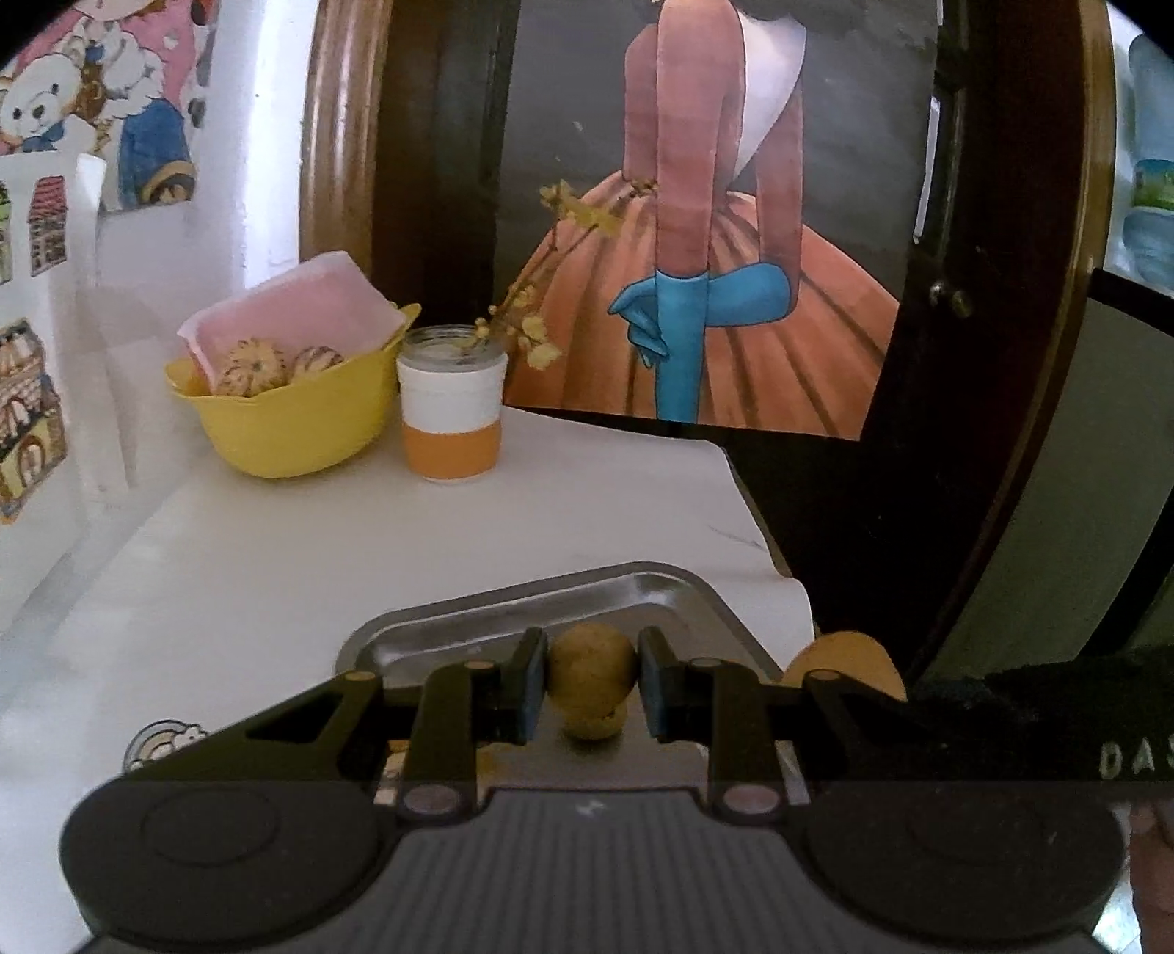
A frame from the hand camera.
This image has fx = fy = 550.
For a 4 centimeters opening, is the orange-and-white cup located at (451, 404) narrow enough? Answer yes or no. no
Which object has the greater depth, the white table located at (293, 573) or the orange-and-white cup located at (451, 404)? Farther: the orange-and-white cup
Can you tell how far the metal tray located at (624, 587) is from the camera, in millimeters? 307 millimeters, roughly.
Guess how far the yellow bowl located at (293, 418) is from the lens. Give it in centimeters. Roughly 33 centimeters from the viewpoint.
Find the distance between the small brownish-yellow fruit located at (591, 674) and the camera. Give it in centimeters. 14 centimeters, roughly.
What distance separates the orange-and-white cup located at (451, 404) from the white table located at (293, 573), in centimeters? approx 16 centimeters
